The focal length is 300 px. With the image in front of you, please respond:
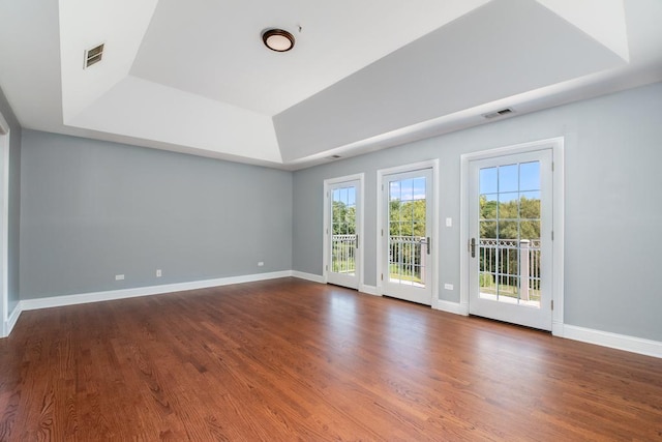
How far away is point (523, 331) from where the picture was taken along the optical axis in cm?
348

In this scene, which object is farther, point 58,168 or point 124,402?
point 58,168

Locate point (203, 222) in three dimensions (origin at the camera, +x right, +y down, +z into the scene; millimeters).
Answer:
(-2458, 20, 5793)

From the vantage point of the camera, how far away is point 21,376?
2395 mm

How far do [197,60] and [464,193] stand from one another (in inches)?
147

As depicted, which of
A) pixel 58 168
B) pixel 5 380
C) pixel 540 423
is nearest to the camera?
pixel 540 423

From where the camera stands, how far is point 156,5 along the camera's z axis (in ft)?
8.27

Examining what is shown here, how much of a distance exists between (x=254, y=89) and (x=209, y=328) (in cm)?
313

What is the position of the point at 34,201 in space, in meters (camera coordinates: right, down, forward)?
(-4.15, -0.28, 4.22)

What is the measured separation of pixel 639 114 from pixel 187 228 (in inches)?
251

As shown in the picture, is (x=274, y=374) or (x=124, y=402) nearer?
(x=124, y=402)

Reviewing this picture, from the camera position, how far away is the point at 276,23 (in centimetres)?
274

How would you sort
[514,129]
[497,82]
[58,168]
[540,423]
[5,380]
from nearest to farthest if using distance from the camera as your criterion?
[540,423]
[5,380]
[497,82]
[514,129]
[58,168]

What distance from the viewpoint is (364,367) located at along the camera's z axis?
2582 millimetres

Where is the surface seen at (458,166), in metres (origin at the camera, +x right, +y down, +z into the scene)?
(1.80, -0.77, 4.23)

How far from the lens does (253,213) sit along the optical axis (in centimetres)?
653

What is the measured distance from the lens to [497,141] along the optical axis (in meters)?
3.85

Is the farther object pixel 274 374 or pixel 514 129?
pixel 514 129

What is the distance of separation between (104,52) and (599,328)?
5.59 metres

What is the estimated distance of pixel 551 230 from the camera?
341 centimetres

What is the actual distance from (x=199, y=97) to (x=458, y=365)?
4.64 meters

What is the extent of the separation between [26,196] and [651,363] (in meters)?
7.39

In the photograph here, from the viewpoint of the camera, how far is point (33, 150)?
4.23 m
